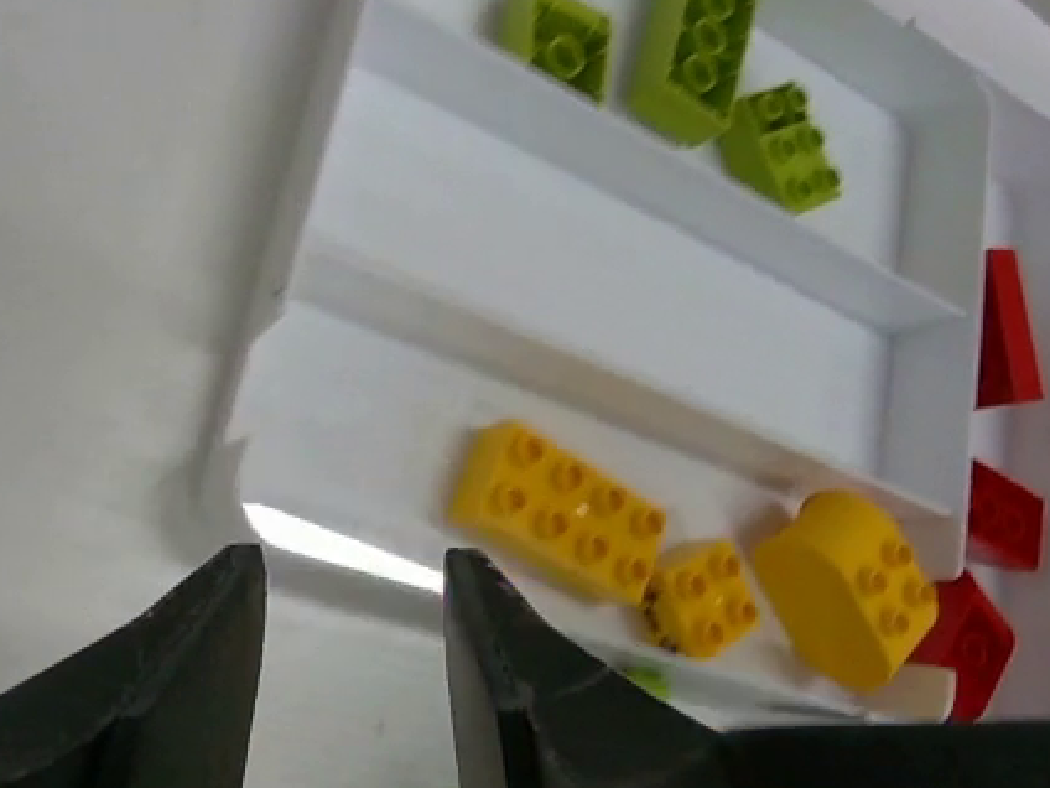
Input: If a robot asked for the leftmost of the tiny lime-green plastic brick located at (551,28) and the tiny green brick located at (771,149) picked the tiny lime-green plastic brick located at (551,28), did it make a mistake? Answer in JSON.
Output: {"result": "no"}
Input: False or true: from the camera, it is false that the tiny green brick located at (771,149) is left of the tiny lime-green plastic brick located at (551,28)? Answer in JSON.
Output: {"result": "true"}
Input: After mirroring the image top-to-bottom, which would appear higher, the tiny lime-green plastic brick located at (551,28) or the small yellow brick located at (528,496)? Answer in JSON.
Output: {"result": "the small yellow brick"}
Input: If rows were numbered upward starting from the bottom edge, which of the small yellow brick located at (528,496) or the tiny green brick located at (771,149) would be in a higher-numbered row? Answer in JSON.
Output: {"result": "the tiny green brick"}
